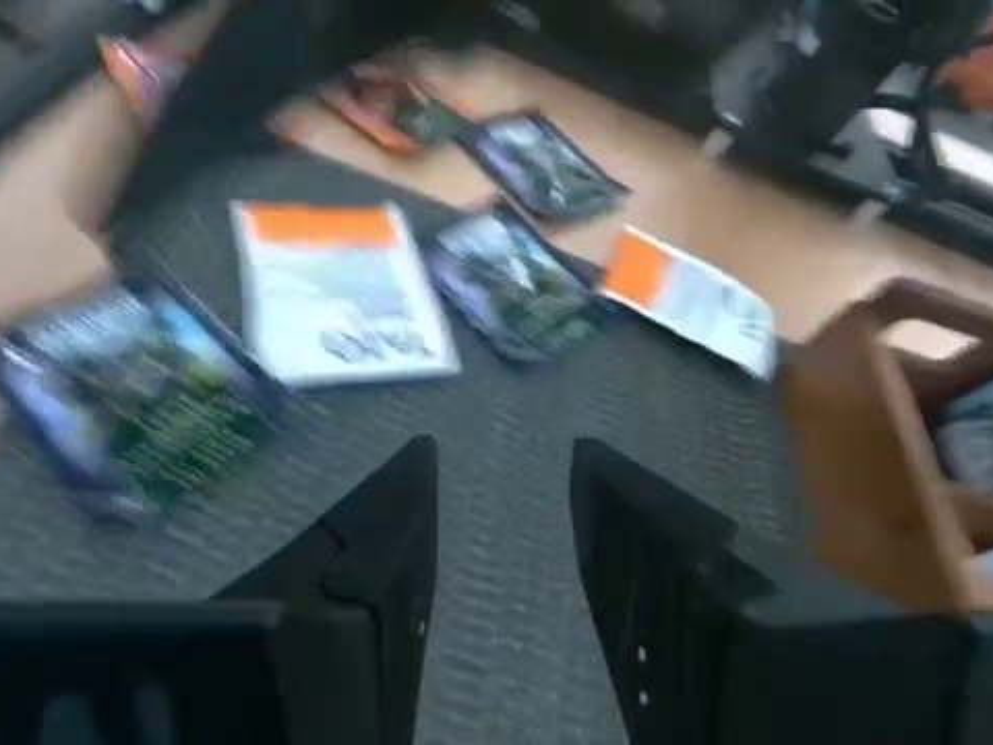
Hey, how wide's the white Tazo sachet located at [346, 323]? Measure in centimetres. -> Somewhere near 7.0cm.
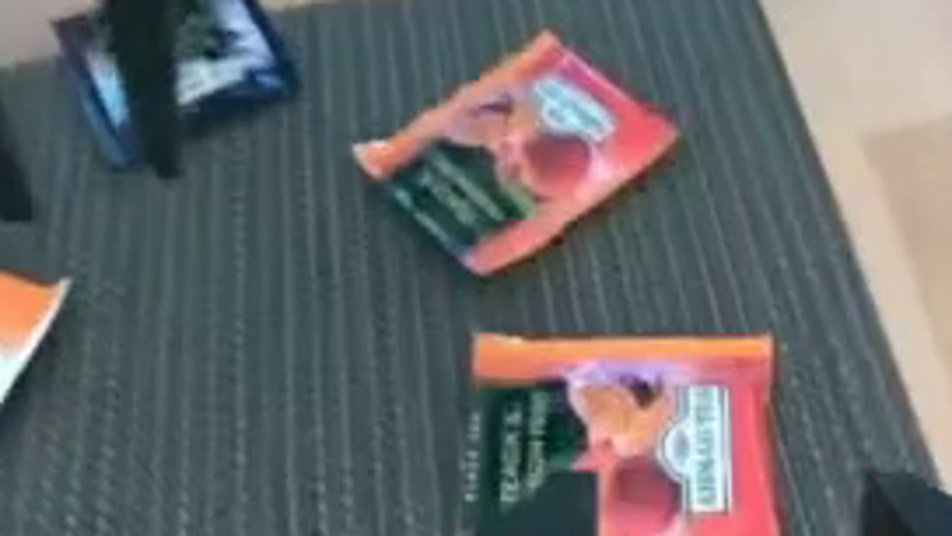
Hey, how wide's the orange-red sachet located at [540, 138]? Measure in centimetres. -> Somewhere near 7.6cm.
